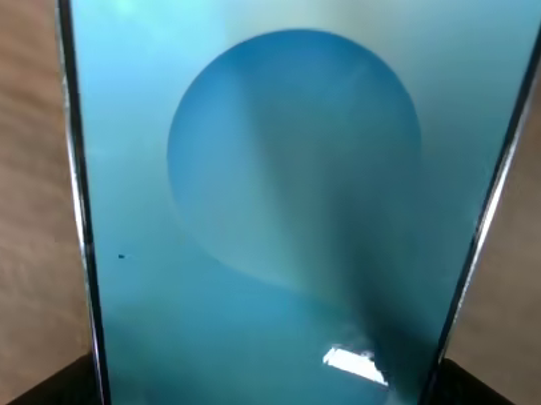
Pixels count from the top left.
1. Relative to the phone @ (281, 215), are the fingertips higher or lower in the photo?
lower
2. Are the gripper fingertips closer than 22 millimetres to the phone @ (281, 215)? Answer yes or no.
no
